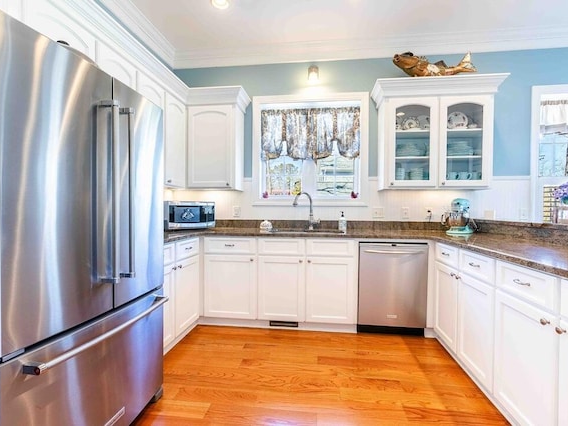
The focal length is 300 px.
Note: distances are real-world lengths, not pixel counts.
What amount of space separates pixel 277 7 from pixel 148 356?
2.76m

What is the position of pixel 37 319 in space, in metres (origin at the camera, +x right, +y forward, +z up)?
(-0.81, 1.01, -0.35)

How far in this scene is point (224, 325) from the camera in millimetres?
2805

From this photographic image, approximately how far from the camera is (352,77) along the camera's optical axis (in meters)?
3.15

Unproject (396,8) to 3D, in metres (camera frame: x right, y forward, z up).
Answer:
(0.97, 2.55, 1.75)

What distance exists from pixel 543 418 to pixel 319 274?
5.40 ft

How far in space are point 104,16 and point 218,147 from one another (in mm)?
1380

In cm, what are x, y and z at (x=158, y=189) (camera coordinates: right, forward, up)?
(-68, 165, 13)

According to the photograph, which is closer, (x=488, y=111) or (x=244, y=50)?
(x=488, y=111)

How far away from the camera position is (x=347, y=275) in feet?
8.61

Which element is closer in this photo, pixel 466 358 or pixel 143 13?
pixel 466 358

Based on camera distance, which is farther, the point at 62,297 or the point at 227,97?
the point at 227,97

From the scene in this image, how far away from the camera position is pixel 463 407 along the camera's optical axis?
1.65 metres

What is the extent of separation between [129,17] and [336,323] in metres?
3.21

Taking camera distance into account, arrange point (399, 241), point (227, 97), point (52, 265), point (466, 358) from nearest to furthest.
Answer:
point (52, 265), point (466, 358), point (399, 241), point (227, 97)

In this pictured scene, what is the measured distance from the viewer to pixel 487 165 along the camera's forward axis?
8.94 ft

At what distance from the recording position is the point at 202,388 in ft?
6.05

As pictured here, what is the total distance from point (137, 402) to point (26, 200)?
1136 millimetres

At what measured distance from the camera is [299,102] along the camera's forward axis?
3211 mm

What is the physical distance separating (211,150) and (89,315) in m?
2.14

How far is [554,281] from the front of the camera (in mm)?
1185

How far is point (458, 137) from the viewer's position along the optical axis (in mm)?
2821

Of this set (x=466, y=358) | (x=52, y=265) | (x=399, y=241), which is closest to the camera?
(x=52, y=265)
